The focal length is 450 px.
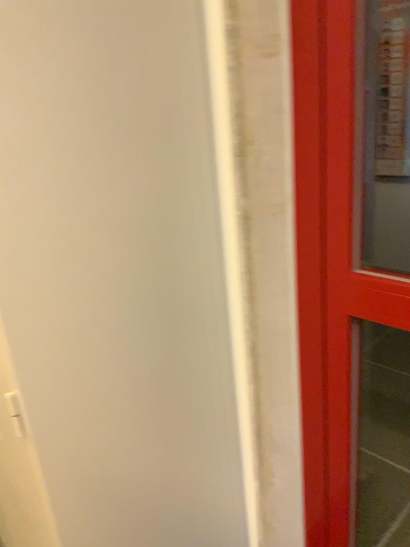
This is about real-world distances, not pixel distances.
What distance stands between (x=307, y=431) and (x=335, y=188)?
0.60 m

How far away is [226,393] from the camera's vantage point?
117 centimetres

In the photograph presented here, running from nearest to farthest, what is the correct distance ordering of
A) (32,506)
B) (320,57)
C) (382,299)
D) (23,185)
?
1. (23,185)
2. (320,57)
3. (382,299)
4. (32,506)

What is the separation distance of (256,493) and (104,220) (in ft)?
2.83

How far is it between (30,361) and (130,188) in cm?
36

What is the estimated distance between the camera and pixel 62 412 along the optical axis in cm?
85

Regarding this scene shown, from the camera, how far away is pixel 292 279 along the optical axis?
1020 millimetres

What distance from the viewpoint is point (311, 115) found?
2.83ft

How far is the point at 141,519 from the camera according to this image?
1045 millimetres

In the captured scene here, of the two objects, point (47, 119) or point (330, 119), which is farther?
point (330, 119)

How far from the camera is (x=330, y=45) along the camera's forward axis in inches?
31.6

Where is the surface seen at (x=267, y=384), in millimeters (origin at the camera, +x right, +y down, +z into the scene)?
(156, 290, 1124)

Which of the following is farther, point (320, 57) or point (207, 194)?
point (207, 194)

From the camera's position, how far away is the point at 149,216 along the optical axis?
877 mm

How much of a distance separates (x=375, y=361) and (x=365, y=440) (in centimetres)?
59

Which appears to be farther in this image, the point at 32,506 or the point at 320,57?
the point at 32,506

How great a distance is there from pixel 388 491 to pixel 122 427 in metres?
1.28

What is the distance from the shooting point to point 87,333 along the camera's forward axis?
855 millimetres

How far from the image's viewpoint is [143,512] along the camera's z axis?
1.04 metres

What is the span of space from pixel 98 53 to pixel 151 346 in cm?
57

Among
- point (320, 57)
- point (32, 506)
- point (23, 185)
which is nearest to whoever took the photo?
point (23, 185)

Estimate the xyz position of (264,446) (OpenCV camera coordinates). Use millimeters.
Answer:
(157, 462, 1171)

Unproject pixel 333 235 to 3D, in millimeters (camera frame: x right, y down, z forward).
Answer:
(267, -67, 937)
